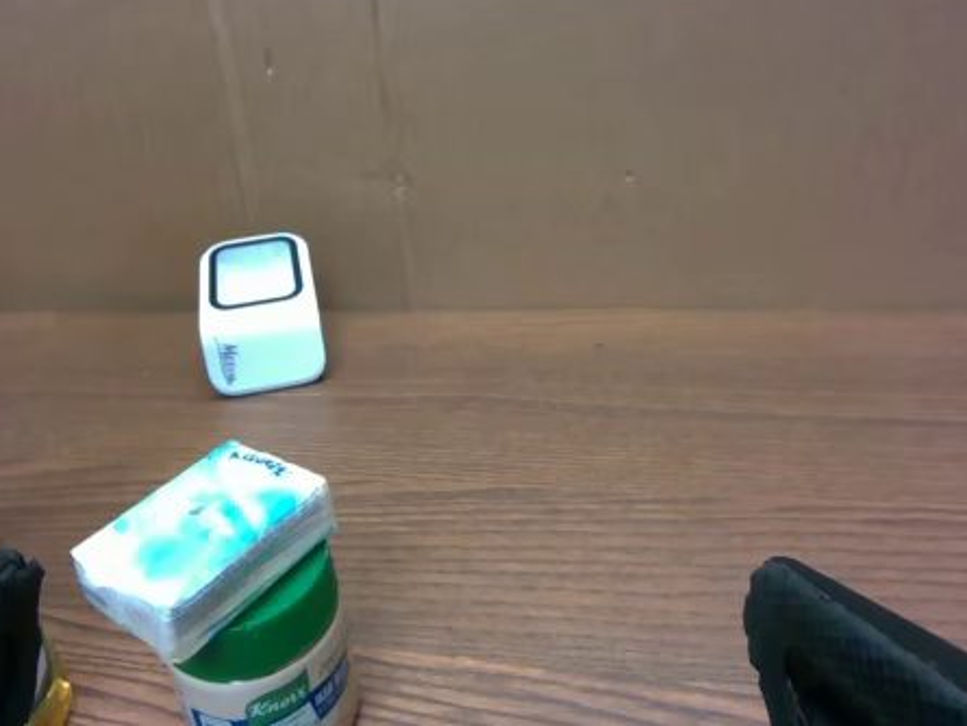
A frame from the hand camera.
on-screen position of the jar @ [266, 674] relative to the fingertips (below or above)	below
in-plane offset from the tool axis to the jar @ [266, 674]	2 in left, then 5 in down
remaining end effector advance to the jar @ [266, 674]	4 in
